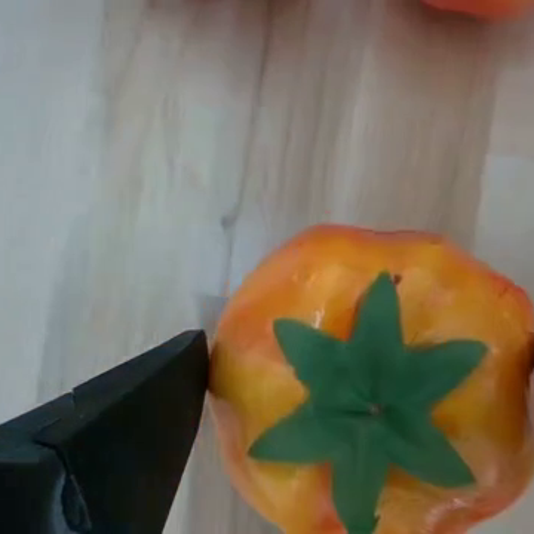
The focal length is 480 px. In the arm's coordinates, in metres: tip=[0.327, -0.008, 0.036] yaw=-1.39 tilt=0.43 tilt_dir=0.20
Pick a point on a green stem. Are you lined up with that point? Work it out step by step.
Green stem: at (373, 310)
Going straight down, the gripper lands at: (373, 355)
Error right in the image ≈ -0.001 m
Error up in the image ≈ 0.009 m
Image right, in the arm's axes = (cos(yaw), sin(yaw)) = (cos(-1.39), sin(-1.39)) = (0.180, -0.984)
Image up, in the arm's axes = (-sin(yaw), cos(yaw)) = (0.984, 0.180)
Move = error right × image right + error up × image up = -0.001 × (0.180, -0.984) + 0.009 × (0.984, 0.180) = (0.009, 0.003) m
Goal = tip + move = (0.327, -0.008) + (0.009, 0.003) = (0.336, -0.005) m
Length of the move = √(0.009² + 0.003²) = 0.009 m
Lined up (within 0.02 m)? 0.009 < 0.02, so yes
